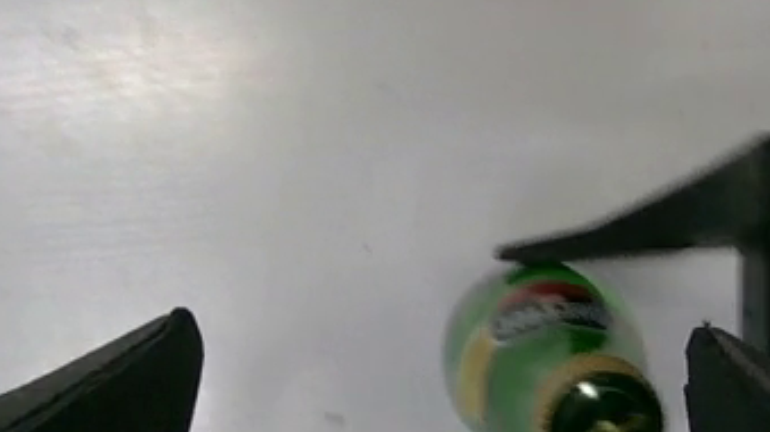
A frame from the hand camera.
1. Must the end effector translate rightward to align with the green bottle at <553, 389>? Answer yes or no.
Yes.
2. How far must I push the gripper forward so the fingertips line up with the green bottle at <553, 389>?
0.015 meters.
